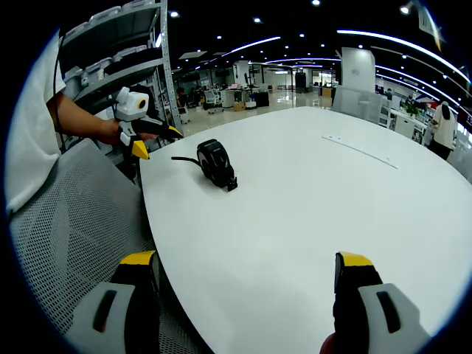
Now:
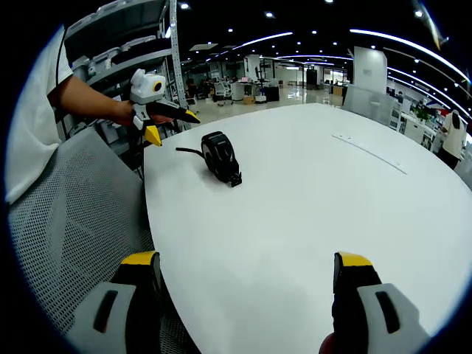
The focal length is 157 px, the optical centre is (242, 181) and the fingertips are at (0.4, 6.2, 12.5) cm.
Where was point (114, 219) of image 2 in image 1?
[117, 227]
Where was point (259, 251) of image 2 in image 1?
[258, 253]
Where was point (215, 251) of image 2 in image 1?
[216, 251]
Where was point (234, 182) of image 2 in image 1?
[231, 186]
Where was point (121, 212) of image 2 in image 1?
[122, 220]
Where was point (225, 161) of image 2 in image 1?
[220, 167]
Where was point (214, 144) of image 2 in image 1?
[210, 152]
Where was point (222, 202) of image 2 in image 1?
[219, 206]
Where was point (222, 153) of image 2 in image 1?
[217, 159]
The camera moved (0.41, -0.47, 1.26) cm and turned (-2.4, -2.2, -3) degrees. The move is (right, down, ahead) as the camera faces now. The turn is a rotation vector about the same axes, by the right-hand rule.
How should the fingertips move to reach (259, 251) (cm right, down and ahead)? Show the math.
Same point in image 1: (258, 253)
Lens distortion: small
Corrected for the turn = (258, 253) rotated by (2.4, 2.2, 3) degrees = (260, 246)
Parallax in y = 246 - 251 = -5 px, too small to triangulate
Depth ~ 18.8 cm
Right of the camera ~ 2.2 cm
Down from the camera ~ 9.0 cm
Offset = (right, down, depth) - fingertips = (2.2, 9.0, 18.8) - (0.4, 6.2, 12.5) = (1.8, 2.8, 6.3) cm
Between the fingers? no
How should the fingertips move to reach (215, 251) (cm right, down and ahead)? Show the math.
Same point in image 1: (216, 251)
Lens distortion: small
Corrected for the turn = (216, 251) rotated by (2.4, 2.2, 3) degrees = (219, 242)
Parallax in y = 242 - 251 = -9 px, too small to triangulate
Depth ~ 19.2 cm
Right of the camera ~ -3.6 cm
Down from the camera ~ 9.3 cm
Offset = (right, down, depth) - fingertips = (-3.6, 9.3, 19.2) - (0.4, 6.2, 12.5) = (-4.0, 3.1, 6.7) cm
Between the fingers? no
